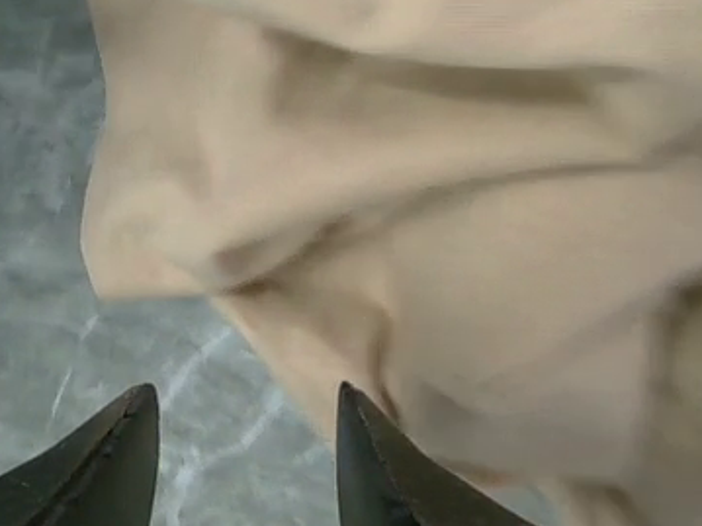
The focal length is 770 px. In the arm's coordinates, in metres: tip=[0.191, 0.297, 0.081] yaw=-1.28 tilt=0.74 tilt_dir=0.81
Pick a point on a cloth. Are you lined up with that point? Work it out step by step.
Cloth: at (501, 131)
Where the gripper would land if lowered vertically: (334, 343)
Error right in the picture ~ 0.041 m
Error up in the picture ~ 0.053 m
Picture right, in the arm's axes = (cos(yaw), sin(yaw)) = (cos(-1.28), sin(-1.28)) = (0.287, -0.958)
Picture up, in the arm's axes = (-sin(yaw), cos(yaw)) = (0.958, 0.287)
Move = error right * picture right + error up * picture up = 0.041 * (0.287, -0.958) + 0.053 * (0.958, 0.287) = (0.063, -0.024) m
Target = tip + move = (0.191, 0.297) + (0.063, -0.024) = (0.254, 0.273) m
Distance to move = sqrt(0.063**2 + (-0.024)**2) = 0.067 m
Lined up (within 0.02 m)? 0.067 >= 0.02, so no
